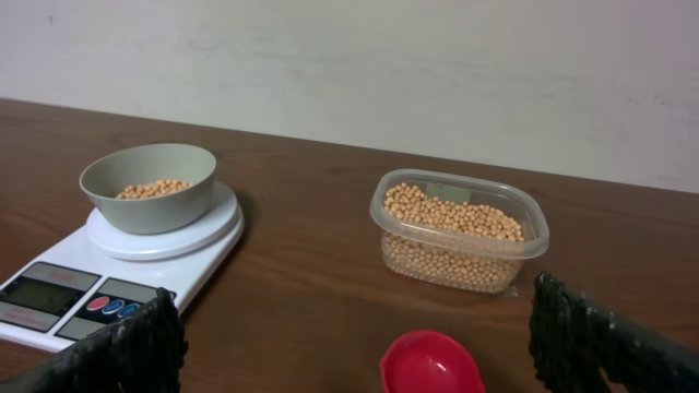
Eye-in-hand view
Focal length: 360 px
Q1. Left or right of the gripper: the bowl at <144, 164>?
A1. left

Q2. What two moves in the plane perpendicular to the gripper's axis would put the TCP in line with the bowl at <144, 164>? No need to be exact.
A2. 22 cm left, then 6 cm down

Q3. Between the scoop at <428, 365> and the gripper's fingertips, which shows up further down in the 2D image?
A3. the scoop at <428, 365>

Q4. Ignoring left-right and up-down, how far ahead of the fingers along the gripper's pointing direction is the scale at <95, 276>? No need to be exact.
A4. 17 cm

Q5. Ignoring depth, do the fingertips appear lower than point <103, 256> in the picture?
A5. yes

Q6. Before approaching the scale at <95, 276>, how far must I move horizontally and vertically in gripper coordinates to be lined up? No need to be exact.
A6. 22 cm left, then 12 cm down

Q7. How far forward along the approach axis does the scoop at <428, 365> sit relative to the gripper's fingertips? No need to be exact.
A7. 11 cm

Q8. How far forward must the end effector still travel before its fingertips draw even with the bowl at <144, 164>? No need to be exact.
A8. 29 cm

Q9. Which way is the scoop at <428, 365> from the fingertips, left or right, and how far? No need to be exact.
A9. 6 cm right

